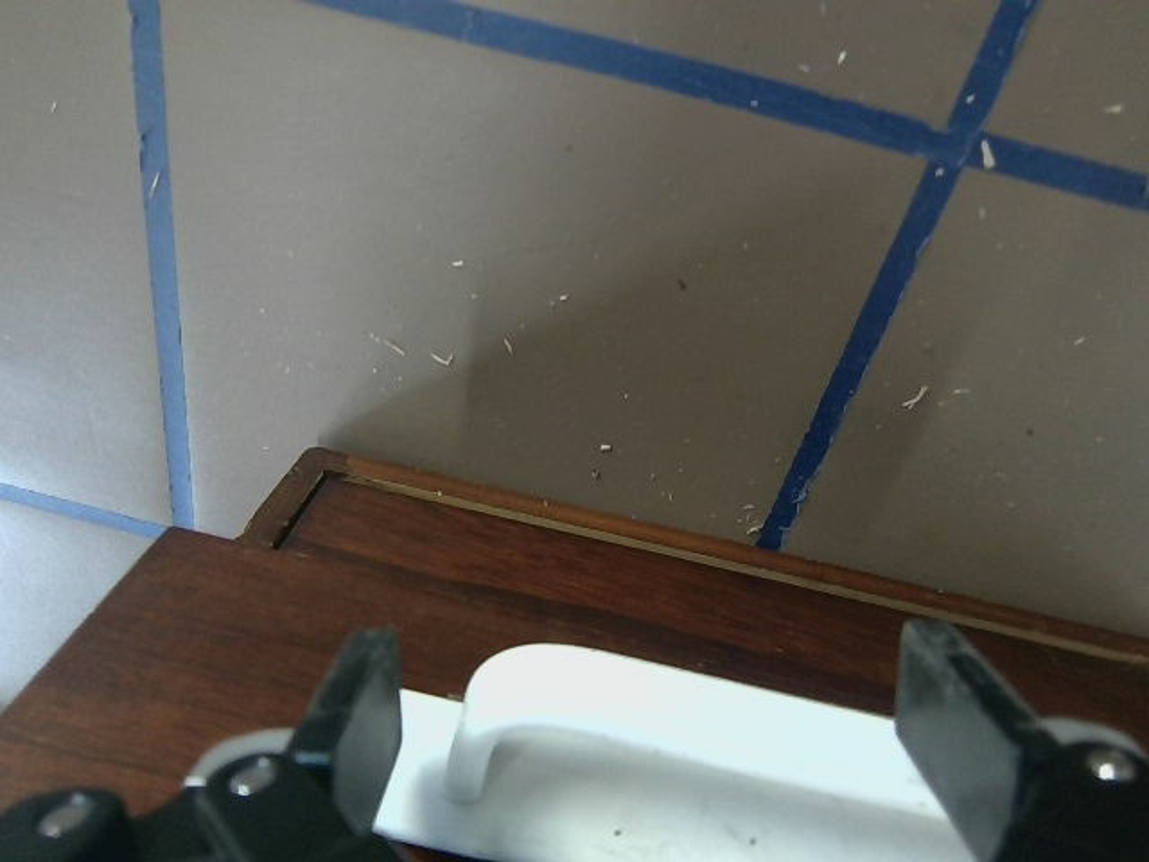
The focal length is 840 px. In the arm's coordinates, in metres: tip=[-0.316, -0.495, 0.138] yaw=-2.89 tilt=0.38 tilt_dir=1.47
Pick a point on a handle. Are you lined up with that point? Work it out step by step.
Handle: pixel (611, 710)
Where the gripper would land: (686, 321)
Gap right in the image ≈ -0.007 m
Gap up in the image ≈ -0.020 m
Image right, in the arm's axes = (cos(yaw), sin(yaw)) = (cos(-2.89), sin(-2.89)) = (-0.969, -0.249)
Image up, in the arm's axes = (-sin(yaw), cos(yaw)) = (0.249, -0.969)
Move = gap right * image right + gap up * image up = -0.007 * (-0.969, -0.249) + (-0.020) * (0.249, -0.969) = (0.002, 0.021) m
Target = tip + move = (-0.316, -0.495) + (0.002, 0.021) = (-0.314, -0.474) m
Length of the move = sqrt(0.002^2 + 0.021^2) = 0.021 m
Lined up (within 0.02 m)? 0.021 >= 0.02, so no
